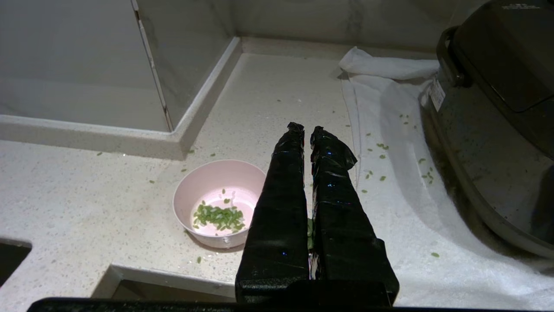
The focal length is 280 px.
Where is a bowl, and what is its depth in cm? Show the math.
Location: (219, 202)
Opposite edges: (201, 243), (228, 159)
Size in pixels = √((228 − 201)² + (243 − 159)²) = 88 px
True size ≈ 11.4 cm
Distance = focal length × true size ÷ size in pixels = 280 × 11.4 ÷ 88 = 36.3 cm
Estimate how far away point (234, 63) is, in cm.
67.8
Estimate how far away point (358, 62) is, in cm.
62.5
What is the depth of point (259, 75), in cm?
64.9
